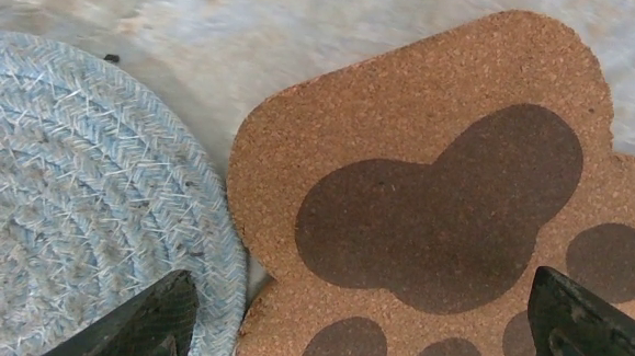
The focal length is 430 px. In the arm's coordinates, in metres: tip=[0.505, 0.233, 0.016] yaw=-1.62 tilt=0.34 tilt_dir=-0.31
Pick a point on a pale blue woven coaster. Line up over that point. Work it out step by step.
Pale blue woven coaster: pixel (113, 203)
Where the gripper would land: (362, 283)
Offset right in the picture ~ -0.056 m
Offset up in the picture ~ 0.019 m
Picture right, in the arm's axes = (cos(yaw), sin(yaw)) = (cos(-1.62), sin(-1.62)) = (-0.049, -0.999)
Picture up, in the arm's axes = (-sin(yaw), cos(yaw)) = (0.999, -0.049)
Move = offset right * picture right + offset up * picture up = -0.056 * (-0.049, -0.999) + 0.019 * (0.999, -0.049) = (0.022, 0.055) m
Target = tip + move = (0.505, 0.233) + (0.022, 0.055) = (0.527, 0.288) m
Distance to move = sqrt(0.022**2 + 0.055**2) = 0.059 m
Lined up already (within 0.02 m)? 0.059 >= 0.02, so no
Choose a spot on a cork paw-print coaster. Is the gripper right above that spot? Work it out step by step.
Cork paw-print coaster: pixel (406, 184)
Where the gripper would land: (362, 283)
Offset right in the picture ~ 0.010 m
Offset up in the picture ~ 0.024 m
Picture right, in the arm's axes = (cos(yaw), sin(yaw)) = (cos(-1.62), sin(-1.62)) = (-0.049, -0.999)
Picture up, in the arm's axes = (-sin(yaw), cos(yaw)) = (0.999, -0.049)
Move = offset right * picture right + offset up * picture up = 0.010 * (-0.049, -0.999) + 0.024 * (0.999, -0.049) = (0.023, -0.011) m
Target = tip + move = (0.505, 0.233) + (0.023, -0.011) = (0.528, 0.222) m
Distance to move = sqrt(0.023**2 + (-0.011)**2) = 0.025 m
Lined up (within 0.02 m)? 0.025 >= 0.02, so no
